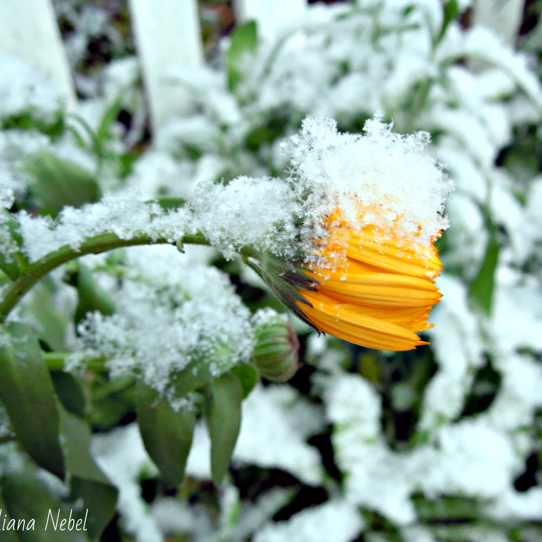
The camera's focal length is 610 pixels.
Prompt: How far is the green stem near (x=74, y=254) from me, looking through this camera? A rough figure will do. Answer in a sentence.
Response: Along the camera's viewing axis, the green stem near (x=74, y=254) is 10 cm out.

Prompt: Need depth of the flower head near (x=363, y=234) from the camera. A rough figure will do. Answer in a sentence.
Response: In this image, the depth of the flower head near (x=363, y=234) is roughly 9 cm.

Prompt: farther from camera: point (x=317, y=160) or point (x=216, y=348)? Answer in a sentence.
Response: Checking point (x=317, y=160) against point (x=216, y=348), the farther from the camera turns out to be point (x=216, y=348).

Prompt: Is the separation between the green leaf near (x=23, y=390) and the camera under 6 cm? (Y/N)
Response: N.

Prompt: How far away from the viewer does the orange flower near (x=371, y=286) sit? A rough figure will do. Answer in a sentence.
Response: Relative to the camera, the orange flower near (x=371, y=286) sits at a depth of 9 cm.

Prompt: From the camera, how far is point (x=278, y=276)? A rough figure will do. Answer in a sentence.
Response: Relative to the camera, point (x=278, y=276) sits at a depth of 10 cm.

